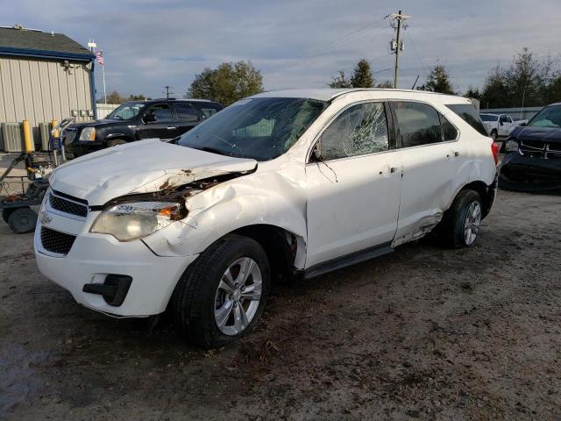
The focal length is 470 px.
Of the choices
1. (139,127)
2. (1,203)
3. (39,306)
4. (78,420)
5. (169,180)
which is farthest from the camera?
(139,127)

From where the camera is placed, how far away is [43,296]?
3.98 meters

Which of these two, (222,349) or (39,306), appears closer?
(222,349)

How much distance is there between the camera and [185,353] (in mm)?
3115

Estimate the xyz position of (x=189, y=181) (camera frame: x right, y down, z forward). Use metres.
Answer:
(-0.58, -0.18, 2.97)

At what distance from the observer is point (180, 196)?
2.86 meters

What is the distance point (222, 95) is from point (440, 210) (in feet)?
144

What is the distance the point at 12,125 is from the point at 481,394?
16864 mm

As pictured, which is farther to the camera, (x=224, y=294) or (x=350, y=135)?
(x=350, y=135)

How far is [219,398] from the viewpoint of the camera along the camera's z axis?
8.71 feet

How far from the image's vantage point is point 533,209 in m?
7.77

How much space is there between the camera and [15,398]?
2619mm

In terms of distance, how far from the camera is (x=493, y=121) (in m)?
27.2

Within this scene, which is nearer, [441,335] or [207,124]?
[441,335]

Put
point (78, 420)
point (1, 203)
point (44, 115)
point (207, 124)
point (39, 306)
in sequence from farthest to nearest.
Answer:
point (44, 115) > point (1, 203) > point (207, 124) > point (39, 306) > point (78, 420)

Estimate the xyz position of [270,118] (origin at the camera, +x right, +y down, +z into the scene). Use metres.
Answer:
(-0.09, -0.78, 3.97)

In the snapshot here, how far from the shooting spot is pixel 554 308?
154 inches

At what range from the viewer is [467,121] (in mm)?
5254

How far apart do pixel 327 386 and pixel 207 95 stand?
47.5 meters

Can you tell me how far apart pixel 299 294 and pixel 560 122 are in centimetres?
822

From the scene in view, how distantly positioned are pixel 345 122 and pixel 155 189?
179 cm

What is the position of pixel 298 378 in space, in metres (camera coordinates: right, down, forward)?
(0.11, 1.03, 2.86)

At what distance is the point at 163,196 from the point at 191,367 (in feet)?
3.60
